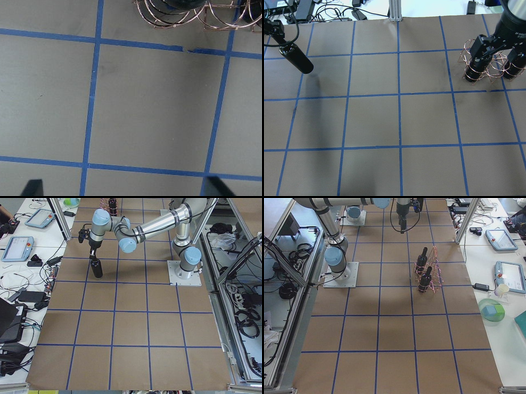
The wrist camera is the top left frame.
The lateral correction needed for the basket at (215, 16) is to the right.
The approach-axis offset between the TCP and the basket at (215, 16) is 29cm.
